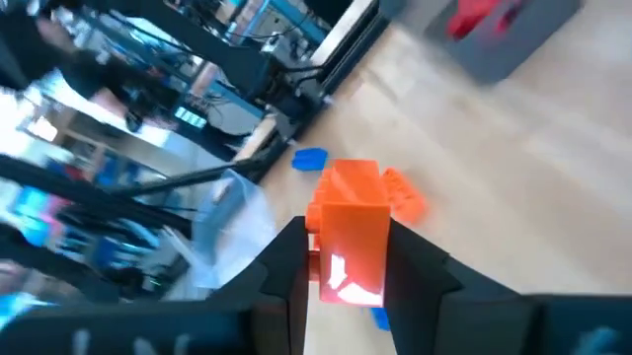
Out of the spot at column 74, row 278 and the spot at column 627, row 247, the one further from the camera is the spot at column 74, row 278.
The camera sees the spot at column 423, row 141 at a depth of 38.8 centimetres.
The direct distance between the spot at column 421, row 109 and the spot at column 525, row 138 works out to 14.1 centimetres.
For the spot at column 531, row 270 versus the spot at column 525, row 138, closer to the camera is the spot at column 531, row 270.
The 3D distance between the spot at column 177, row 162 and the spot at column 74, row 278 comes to 347.3 centimetres.
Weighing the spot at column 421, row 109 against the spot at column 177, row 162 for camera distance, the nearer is the spot at column 421, row 109.
